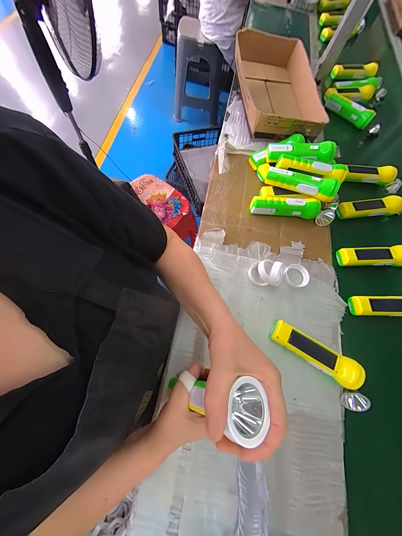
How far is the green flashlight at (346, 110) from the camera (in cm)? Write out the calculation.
Opposite edges: (324, 95), (372, 119)
Physical span ≈ 17.1 cm
Span in pixels = sqrt((372 - 324)^2 + (119 - 95)^2) = 54 px
Focal length ≈ 180 px
Depth = focal length * physical span / span in pixels = 180 * 17.1 / 54 = 57.0 cm
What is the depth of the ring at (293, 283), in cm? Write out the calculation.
Opposite edges: (283, 276), (309, 276)
Physical span ≈ 6.0 cm
Span in pixels = 309 - 283 = 26 px
Depth = focal length * physical span / span in pixels = 180 * 6.0 / 26 = 41.5 cm
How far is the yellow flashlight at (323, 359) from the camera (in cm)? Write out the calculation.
Opposite edges: (274, 324), (364, 384)
Physical span ≈ 20.5 cm
Span in pixels = sqrt((364 - 274)^2 + (384 - 324)^2) = 108 px
Depth = focal length * physical span / span in pixels = 180 * 20.5 / 108 = 34.2 cm
